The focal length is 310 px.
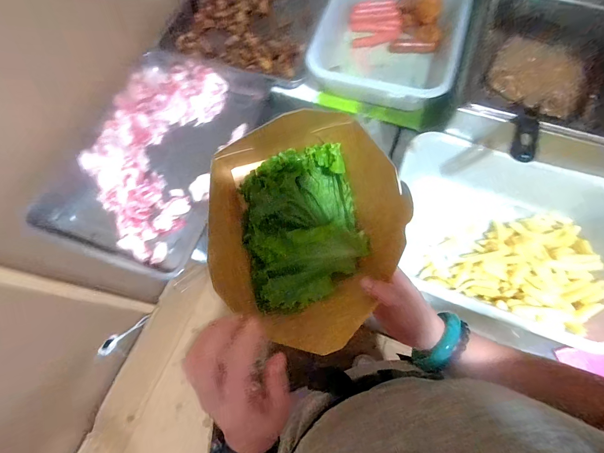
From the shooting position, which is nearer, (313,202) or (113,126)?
(313,202)

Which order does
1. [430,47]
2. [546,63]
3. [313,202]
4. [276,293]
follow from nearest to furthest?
[276,293], [313,202], [546,63], [430,47]

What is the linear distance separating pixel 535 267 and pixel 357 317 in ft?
1.382

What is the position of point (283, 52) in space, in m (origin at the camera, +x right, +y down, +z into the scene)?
(-0.046, -0.423, 0.756)

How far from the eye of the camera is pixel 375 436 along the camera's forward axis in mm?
240

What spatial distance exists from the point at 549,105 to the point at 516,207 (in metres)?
0.211

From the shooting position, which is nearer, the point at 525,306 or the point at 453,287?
the point at 525,306

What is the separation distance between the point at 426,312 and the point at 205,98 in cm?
65.0

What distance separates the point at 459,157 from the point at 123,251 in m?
0.664

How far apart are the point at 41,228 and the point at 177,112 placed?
0.368 meters

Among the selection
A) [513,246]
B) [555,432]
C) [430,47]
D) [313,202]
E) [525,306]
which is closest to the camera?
[555,432]

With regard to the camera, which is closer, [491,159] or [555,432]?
[555,432]

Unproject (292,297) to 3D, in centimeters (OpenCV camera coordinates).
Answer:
(-1.1, 7.7, 33.6)

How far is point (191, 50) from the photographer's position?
771mm

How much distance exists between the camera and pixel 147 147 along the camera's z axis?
0.689m

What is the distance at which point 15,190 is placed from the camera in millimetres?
698

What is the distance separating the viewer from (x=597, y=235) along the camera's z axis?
1.784ft

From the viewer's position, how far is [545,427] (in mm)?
210

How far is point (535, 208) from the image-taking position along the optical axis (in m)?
0.612

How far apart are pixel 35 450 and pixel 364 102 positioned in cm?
142.0

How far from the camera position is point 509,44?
63.8 cm

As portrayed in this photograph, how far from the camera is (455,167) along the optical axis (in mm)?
612

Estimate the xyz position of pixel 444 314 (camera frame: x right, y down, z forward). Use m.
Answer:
(0.162, 0.100, 0.353)
